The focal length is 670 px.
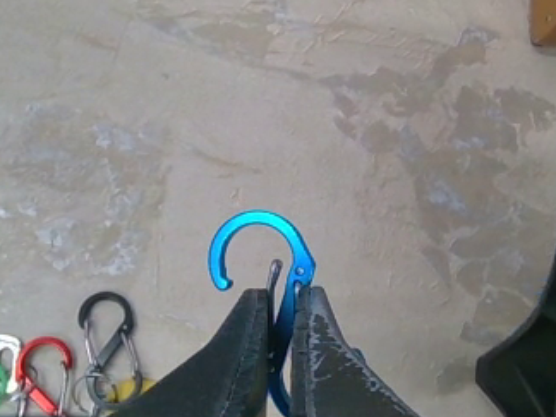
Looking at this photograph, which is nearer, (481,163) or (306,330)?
(306,330)

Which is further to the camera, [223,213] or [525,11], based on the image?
[525,11]

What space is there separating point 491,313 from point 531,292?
2.4 cm

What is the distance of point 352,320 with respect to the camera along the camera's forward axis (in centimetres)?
31.2

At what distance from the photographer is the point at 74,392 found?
0.288 meters

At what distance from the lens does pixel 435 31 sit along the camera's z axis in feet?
1.211

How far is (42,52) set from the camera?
1.110 ft

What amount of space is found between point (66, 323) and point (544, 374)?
7.85 inches

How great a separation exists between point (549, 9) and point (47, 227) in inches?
11.10

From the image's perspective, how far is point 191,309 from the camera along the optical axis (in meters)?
0.306

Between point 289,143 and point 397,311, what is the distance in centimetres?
9.9

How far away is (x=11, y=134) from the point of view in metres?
0.323

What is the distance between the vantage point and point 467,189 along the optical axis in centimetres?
34.0

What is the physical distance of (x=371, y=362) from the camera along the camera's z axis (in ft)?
1.006

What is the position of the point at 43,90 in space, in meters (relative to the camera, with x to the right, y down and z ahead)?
(-0.114, -0.058, 0.332)

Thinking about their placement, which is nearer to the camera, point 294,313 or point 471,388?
point 294,313

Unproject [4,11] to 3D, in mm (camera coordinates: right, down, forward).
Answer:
(-138, -100, 343)

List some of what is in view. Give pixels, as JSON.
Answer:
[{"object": "blue carabiner keyring", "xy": [223, 237]}]
